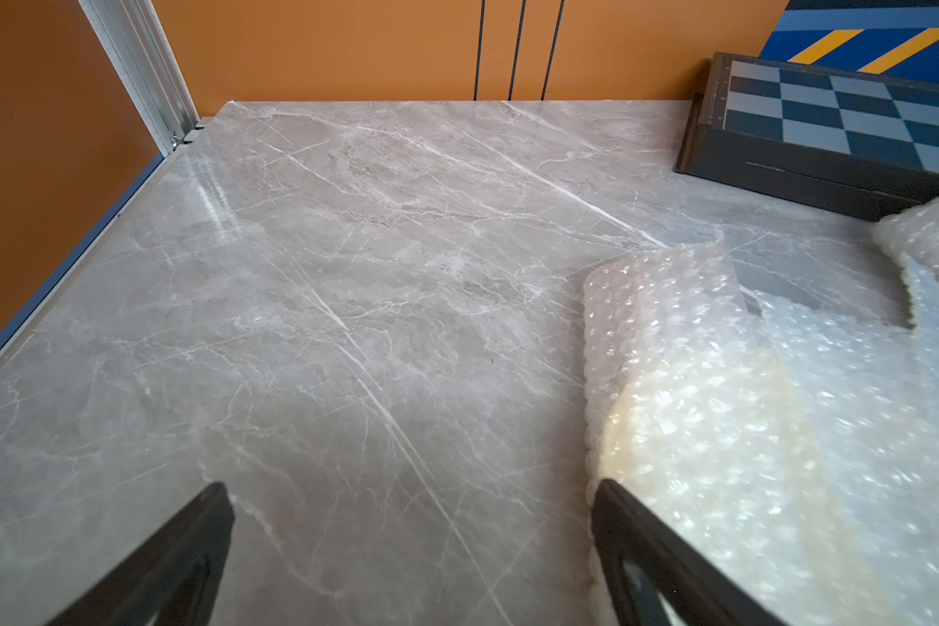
Q: What distance separates the bubble wrap sheet @ (775,426) from the camera?
A: 12.5 cm.
Q: Does the bubble wrap sheet @ (775,426) lie left or right of the jaws?
A: Right.
